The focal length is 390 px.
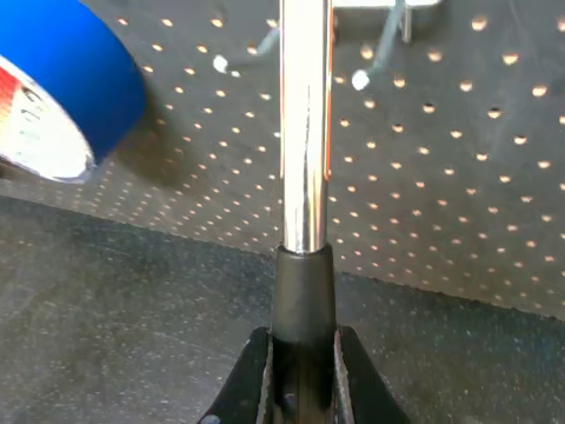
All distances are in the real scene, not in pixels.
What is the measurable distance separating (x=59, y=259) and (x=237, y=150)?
0.293 metres

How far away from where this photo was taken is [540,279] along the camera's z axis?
9.04 inches

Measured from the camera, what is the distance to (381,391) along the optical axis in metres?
0.069

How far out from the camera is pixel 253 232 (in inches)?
12.84

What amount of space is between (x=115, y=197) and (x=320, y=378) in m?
0.331

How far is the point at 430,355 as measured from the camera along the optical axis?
0.894ft

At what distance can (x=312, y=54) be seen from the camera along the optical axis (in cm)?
7.2

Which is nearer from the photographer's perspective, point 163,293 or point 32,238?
point 163,293

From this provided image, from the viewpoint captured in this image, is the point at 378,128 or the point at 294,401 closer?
the point at 294,401

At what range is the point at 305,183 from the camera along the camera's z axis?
0.260 feet

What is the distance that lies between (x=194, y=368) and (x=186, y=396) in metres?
0.021

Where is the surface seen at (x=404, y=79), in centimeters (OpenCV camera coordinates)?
(5.0, -5.4, 15.4)

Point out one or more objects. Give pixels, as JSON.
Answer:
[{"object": "tape", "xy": [27, 83]}, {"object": "metal hook", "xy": [398, 15]}]

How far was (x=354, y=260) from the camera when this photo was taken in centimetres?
30.1

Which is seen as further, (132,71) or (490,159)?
(132,71)

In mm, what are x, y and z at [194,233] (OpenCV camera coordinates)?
(-83, 21, 374)

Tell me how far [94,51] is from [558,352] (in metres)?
0.334

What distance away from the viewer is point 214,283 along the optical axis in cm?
35.3
